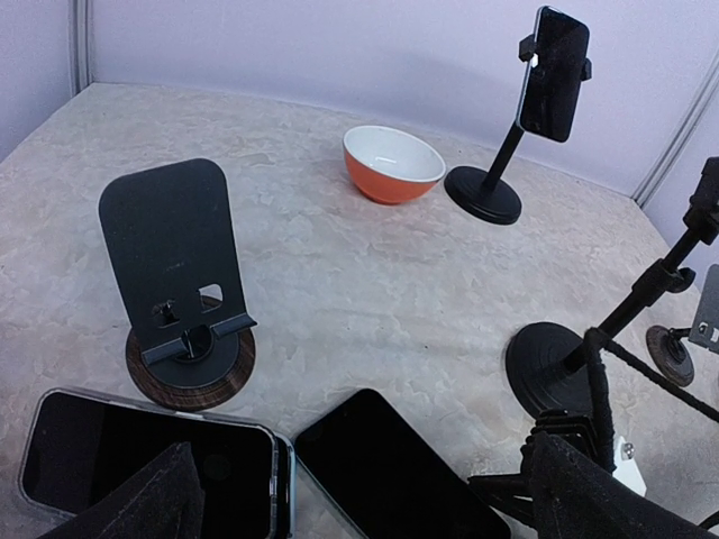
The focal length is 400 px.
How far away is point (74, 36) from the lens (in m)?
0.449

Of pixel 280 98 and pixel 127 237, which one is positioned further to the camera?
pixel 280 98

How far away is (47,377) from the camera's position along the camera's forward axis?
207 mm

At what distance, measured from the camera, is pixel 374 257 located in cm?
37.7

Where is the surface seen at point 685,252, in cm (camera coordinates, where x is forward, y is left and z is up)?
(20.7, -22.2, 1.2)

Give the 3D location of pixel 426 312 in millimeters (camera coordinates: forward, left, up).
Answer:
(344, -57, -37)

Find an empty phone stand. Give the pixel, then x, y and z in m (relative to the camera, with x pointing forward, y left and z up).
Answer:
(180, 281), at (0.196, 0.096, -0.006)

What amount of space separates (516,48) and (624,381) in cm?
53.1

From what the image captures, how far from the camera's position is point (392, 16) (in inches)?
20.50

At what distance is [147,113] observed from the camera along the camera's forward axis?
468 millimetres

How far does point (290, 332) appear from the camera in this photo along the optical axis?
293 millimetres

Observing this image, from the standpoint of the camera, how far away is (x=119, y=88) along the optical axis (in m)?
0.509

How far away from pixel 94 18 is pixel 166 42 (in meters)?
0.145

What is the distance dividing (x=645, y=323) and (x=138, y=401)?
0.556 meters

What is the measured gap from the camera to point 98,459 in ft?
0.552

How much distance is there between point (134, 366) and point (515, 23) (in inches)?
26.82

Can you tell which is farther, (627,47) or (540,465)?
(627,47)

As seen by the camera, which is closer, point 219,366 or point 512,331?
point 219,366
